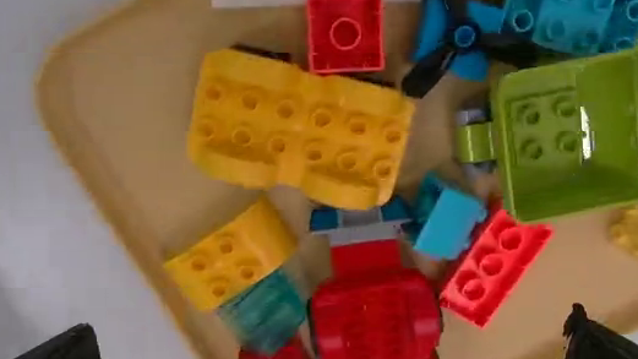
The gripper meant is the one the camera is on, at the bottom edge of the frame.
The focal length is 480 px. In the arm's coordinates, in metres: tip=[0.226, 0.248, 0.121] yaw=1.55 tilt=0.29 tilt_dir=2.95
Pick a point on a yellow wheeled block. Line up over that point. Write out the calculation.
Yellow wheeled block: pixel (271, 121)
Going straight down, the gripper lands at: (320, 205)
Offset right in the image ≈ -0.021 m
Offset up in the image ≈ 0.038 m
Image right, in the arm's axes = (cos(yaw), sin(yaw)) = (cos(1.55), sin(1.55)) = (0.021, 1.000)
Image up, in the arm's axes = (-sin(yaw), cos(yaw)) = (-1.000, 0.021)
Move = offset right × image right + offset up × image up = -0.021 × (0.021, 1.000) + 0.038 × (-1.000, 0.021) = (-0.038, -0.020) m
New position = tip + move = (0.226, 0.248) + (-0.038, -0.020) = (0.188, 0.228) m
Distance to move = √((-0.038)² + (-0.020)²) = 0.043 m
Lined up before moving (within 0.02 m)? 0.043 ≥ 0.02, so no
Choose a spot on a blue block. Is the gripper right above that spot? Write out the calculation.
Blue block: pixel (568, 14)
Going straight down, the gripper lands at: (320, 205)
Offset right in the image ≈ 0.112 m
Offset up in the image ≈ 0.085 m
Image right, in the arm's axes = (cos(yaw), sin(yaw)) = (cos(1.55), sin(1.55)) = (0.021, 1.000)
Image up, in the arm's axes = (-sin(yaw), cos(yaw)) = (-1.000, 0.021)
Move = offset right × image right + offset up × image up = 0.112 × (0.021, 1.000) + 0.085 × (-1.000, 0.021) = (-0.083, 0.114) m
New position = tip + move = (0.226, 0.248) + (-0.083, 0.114) = (0.143, 0.362) m
Distance to move = √((-0.083)² + 0.114²) = 0.141 m
Lined up (within 0.02 m)? 0.141 ≥ 0.02, so no
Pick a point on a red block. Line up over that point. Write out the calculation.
Red block: pixel (344, 22)
Going straight down, the gripper lands at: (320, 205)
Offset right in the image ≈ 0.011 m
Offset up in the image ≈ 0.080 m
Image right, in the arm's axes = (cos(yaw), sin(yaw)) = (cos(1.55), sin(1.55)) = (0.021, 1.000)
Image up, in the arm's axes = (-sin(yaw), cos(yaw)) = (-1.000, 0.021)
Move = offset right × image right + offset up × image up = 0.011 × (0.021, 1.000) + 0.080 × (-1.000, 0.021) = (-0.080, 0.013) m
New position = tip + move = (0.226, 0.248) + (-0.080, 0.013) = (0.146, 0.261) m
Distance to move = √((-0.080)² + 0.013²) = 0.081 m
Lined up before moving (within 0.02 m)? 0.081 ≥ 0.02, so no
